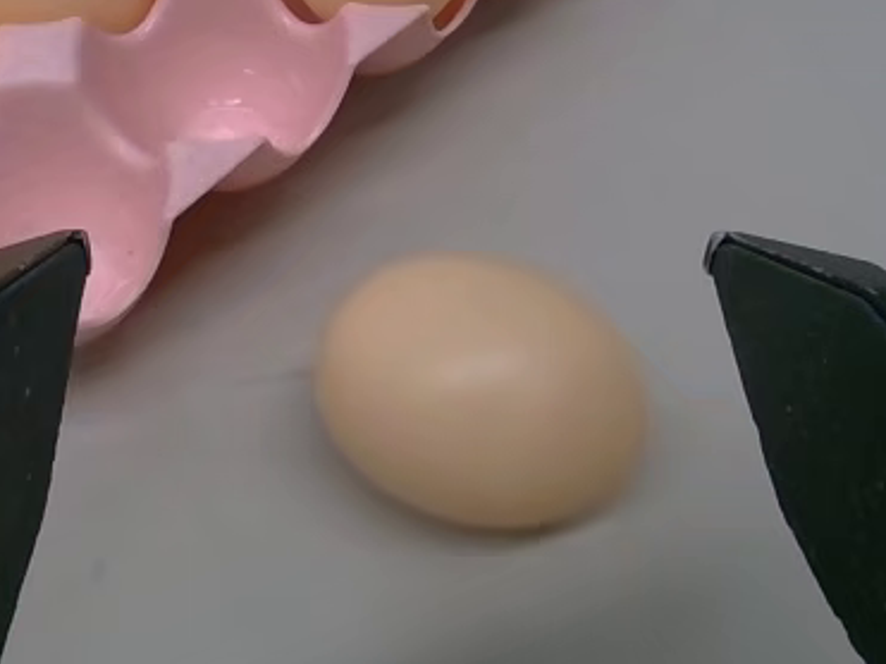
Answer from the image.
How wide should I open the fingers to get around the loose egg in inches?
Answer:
1.9
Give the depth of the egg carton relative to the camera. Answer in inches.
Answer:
7.3
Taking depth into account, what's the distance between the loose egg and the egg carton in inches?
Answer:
3.5
